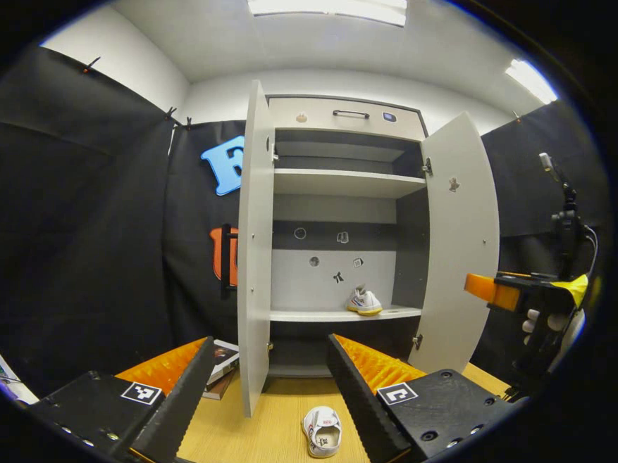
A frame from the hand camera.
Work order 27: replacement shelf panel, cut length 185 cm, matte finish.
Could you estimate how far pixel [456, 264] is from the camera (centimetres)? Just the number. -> 46.1
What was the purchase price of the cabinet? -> The photo cannot tell that.
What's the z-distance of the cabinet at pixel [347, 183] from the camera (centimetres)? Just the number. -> 65.3
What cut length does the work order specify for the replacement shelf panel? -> 185 cm.
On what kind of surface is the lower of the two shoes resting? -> A light wood-coloured surface.
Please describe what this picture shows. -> A wide-angle view from a gripper shows an open cabinet with a shoe on one of its shelves, another shoe in front of it, and dark curtains around the area.
